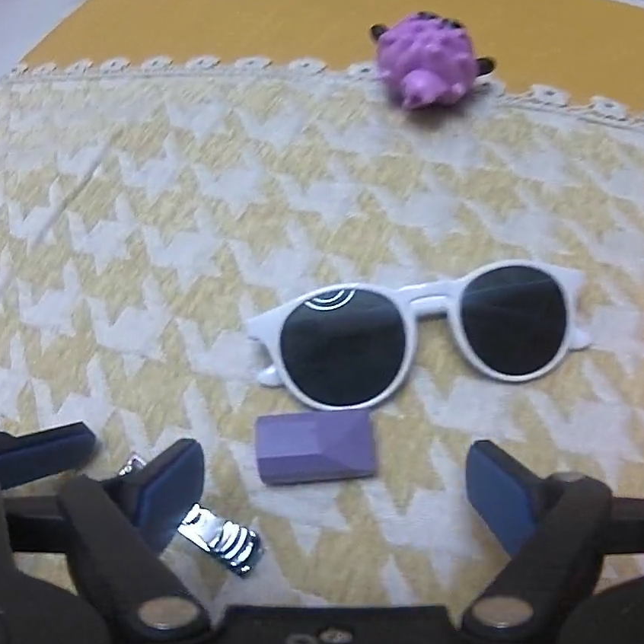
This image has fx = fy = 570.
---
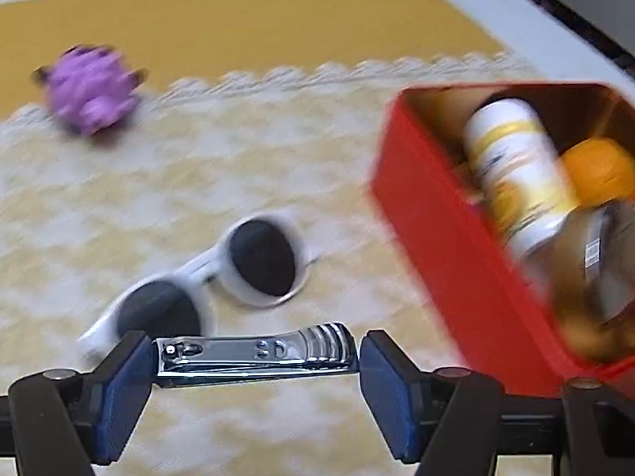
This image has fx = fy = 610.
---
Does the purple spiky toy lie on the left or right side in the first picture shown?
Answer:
Right
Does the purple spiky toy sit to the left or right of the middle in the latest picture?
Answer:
Left
